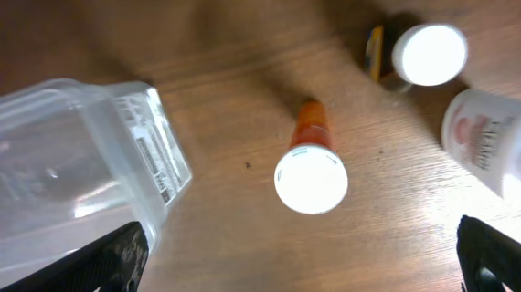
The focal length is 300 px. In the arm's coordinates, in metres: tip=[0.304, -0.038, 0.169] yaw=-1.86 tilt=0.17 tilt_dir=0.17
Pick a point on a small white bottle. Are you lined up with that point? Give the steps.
Small white bottle: pixel (506, 135)
Spot straight below the gripper: (297, 178)
Error right in the image ~ 0.123 m
Error up in the image ~ 0.008 m
Image right, in the arm's axes = (cos(yaw), sin(yaw)) = (cos(-1.86), sin(-1.86)) = (-0.285, -0.958)
Image up, in the arm's axes = (-sin(yaw), cos(yaw)) = (0.958, -0.285)
Move = error right * image right + error up * image up = 0.123 * (-0.285, -0.958) + 0.008 * (0.958, -0.285) = (-0.027, -0.120) m
Goal = tip + move = (0.304, -0.038) + (-0.027, -0.120) = (0.277, -0.158) m
Length of the move = sqrt((-0.027)**2 + (-0.120)**2) = 0.123 m
Lined up (within 0.02 m)? 0.123 >= 0.02, so no
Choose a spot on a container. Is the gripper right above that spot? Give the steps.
Container: pixel (96, 171)
Spot straight below the gripper: (297, 178)
Error right in the image ~ -0.150 m
Error up in the image ~ -0.029 m, after correcting for the viewing angle (in raw pixels, the point is above the landing spot)
Image right, in the arm's axes = (cos(yaw), sin(yaw)) = (cos(-1.86), sin(-1.86)) = (-0.285, -0.958)
Image up, in the arm's axes = (-sin(yaw), cos(yaw)) = (0.958, -0.285)
Move = error right * image right + error up * image up = -0.150 * (-0.285, -0.958) + (-0.029) * (0.958, -0.285) = (0.015, 0.152) m
Goal = tip + move = (0.304, -0.038) + (0.015, 0.152) = (0.319, 0.114) m
Length of the move = sqrt(0.015**2 + 0.152**2) = 0.153 m
Lined up (within 0.02 m)? 0.153 >= 0.02, so no
